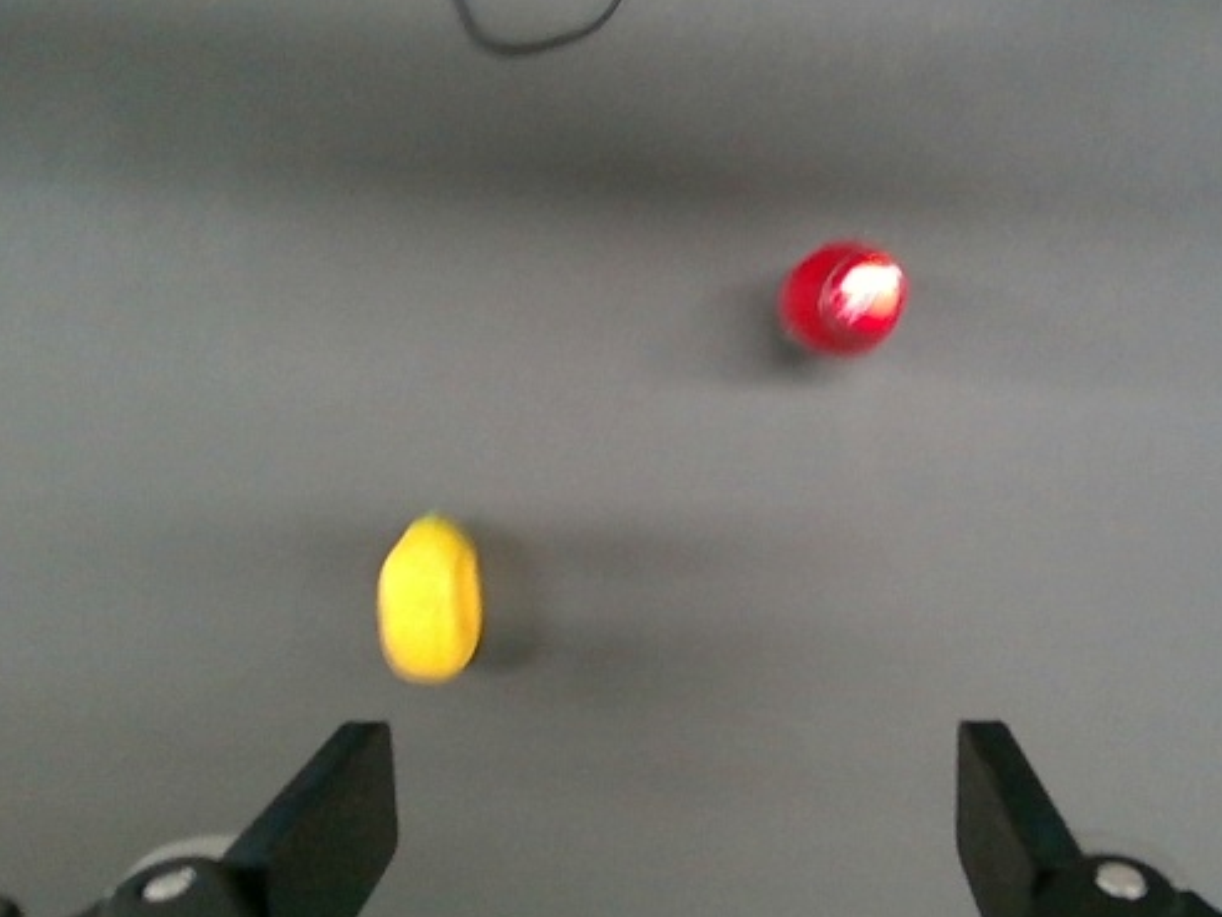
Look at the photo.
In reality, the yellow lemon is 5.3 centimetres wide.
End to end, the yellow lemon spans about 8.8 centimetres.
